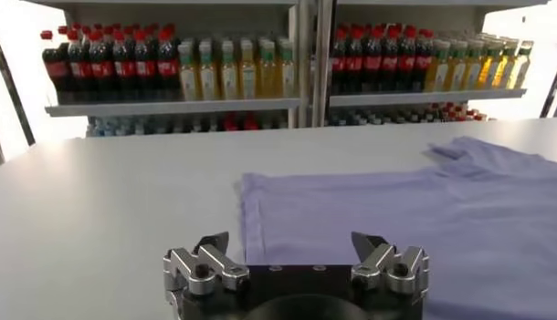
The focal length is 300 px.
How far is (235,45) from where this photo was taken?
1113 millimetres

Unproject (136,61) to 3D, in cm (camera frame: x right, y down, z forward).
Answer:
(-48.4, -33.5, 101.8)

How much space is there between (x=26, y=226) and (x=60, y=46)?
0.905 meters

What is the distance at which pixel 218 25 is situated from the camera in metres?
1.326

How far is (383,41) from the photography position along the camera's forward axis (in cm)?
115.6

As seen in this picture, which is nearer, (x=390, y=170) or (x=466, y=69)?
(x=390, y=170)

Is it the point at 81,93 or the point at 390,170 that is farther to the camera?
the point at 81,93

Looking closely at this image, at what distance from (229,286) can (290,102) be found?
3.324 ft

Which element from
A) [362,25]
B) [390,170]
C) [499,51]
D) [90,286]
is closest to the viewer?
[90,286]

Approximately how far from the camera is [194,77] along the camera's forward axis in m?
1.067

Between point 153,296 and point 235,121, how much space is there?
1.032 meters

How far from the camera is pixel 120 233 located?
0.336 m

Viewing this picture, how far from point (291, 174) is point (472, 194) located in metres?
0.253

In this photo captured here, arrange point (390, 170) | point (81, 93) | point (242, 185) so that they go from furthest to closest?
point (81, 93) > point (390, 170) > point (242, 185)

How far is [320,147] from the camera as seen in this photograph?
21.91 inches

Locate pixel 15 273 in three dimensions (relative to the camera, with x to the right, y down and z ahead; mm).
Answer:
(-255, 109, 282)

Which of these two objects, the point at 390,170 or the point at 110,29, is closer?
the point at 390,170

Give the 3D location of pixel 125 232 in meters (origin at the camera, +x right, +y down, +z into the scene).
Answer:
(-0.176, 0.083, 0.339)

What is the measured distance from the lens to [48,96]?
3.388ft

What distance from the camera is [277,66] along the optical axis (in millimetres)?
1119

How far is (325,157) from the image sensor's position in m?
0.518

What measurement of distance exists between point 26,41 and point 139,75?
69.5 centimetres

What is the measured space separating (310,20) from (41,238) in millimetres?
961
